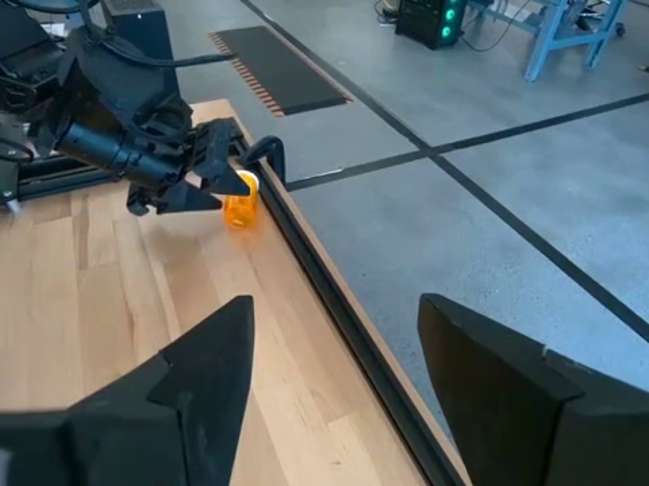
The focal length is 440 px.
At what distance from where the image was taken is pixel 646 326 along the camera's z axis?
1.43 metres

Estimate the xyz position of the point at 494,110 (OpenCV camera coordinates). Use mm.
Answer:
(980, -772, 2582)

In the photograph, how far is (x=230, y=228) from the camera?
54.7cm

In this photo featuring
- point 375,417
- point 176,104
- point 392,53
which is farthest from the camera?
point 392,53

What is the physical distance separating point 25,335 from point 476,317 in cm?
47.1

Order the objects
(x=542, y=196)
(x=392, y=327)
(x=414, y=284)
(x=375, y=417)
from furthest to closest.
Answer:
(x=542, y=196)
(x=414, y=284)
(x=392, y=327)
(x=375, y=417)

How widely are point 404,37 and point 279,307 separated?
11.721 ft

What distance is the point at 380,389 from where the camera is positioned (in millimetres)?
389

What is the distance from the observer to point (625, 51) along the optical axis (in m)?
3.31

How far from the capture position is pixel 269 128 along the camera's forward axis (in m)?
2.33

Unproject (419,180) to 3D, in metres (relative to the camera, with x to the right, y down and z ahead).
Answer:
(0.434, -0.289, 2.038)

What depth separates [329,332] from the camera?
43.9 centimetres

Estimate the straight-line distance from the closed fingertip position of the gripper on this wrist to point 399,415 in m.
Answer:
0.30

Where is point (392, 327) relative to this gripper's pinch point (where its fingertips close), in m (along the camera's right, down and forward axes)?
(0.209, 0.249, 1.294)

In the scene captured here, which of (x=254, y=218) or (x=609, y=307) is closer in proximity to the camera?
(x=254, y=218)

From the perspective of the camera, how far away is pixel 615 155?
2216 millimetres

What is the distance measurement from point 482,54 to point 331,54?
3.606 ft

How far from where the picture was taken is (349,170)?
6.800 feet

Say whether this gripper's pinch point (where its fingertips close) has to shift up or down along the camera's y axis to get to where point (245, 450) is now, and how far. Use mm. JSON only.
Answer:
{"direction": "down", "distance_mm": 150}

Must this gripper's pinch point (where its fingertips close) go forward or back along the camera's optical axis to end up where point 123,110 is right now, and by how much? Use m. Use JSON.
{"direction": "forward", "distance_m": 0.259}

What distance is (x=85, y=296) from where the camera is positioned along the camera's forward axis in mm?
459

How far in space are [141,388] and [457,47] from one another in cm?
375.1

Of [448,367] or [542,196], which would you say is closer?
[448,367]

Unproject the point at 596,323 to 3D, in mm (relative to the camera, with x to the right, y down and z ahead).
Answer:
(865, 256, 1434)

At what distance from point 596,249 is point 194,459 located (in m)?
1.93

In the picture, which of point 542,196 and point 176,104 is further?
point 542,196

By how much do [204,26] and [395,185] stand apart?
2.61 meters
